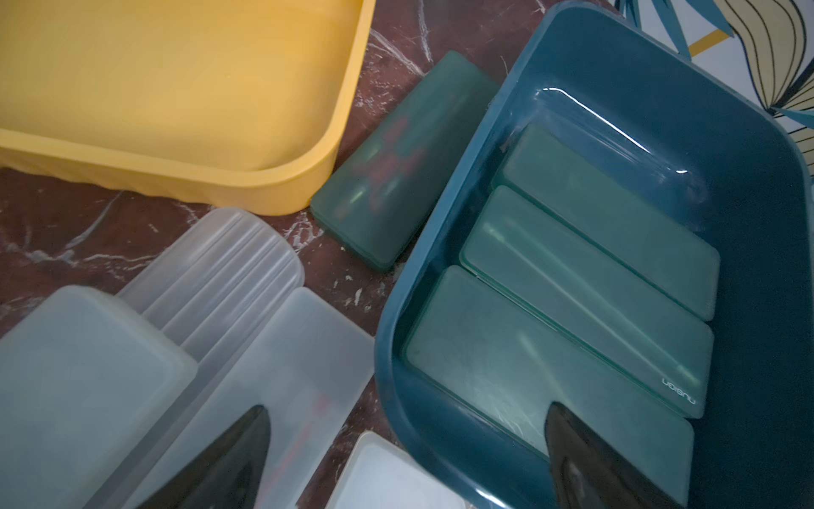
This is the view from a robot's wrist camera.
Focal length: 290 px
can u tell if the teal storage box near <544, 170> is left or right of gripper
Confirmed: right.
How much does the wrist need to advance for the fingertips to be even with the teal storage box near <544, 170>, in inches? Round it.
Approximately 7 in.
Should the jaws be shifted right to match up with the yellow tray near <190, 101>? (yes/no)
no
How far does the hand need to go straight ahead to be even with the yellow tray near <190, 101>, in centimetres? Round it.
Roughly 18 cm.
